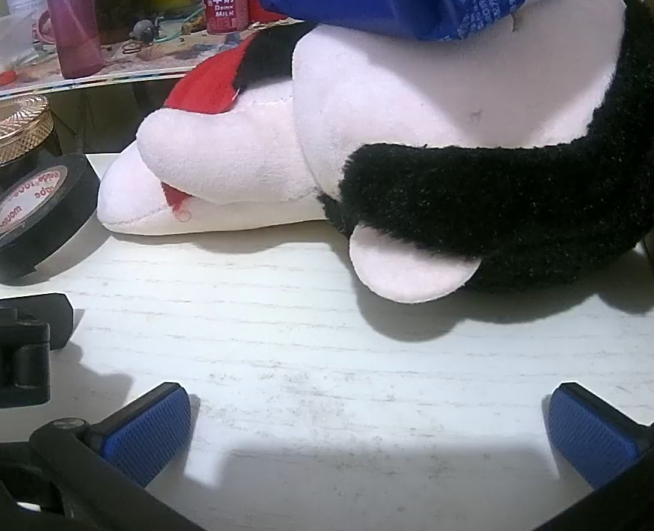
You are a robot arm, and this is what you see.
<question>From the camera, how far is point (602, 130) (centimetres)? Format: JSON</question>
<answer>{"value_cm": 12.8}</answer>
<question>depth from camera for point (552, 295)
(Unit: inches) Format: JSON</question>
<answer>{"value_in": 7.0}</answer>
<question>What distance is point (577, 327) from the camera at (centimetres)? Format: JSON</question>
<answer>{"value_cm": 16.5}</answer>
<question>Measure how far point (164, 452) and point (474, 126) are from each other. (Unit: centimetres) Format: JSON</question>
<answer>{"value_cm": 10.8}</answer>
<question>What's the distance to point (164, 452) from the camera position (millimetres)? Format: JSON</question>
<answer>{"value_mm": 112}</answer>
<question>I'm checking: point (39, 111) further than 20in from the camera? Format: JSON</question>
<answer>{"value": false}</answer>
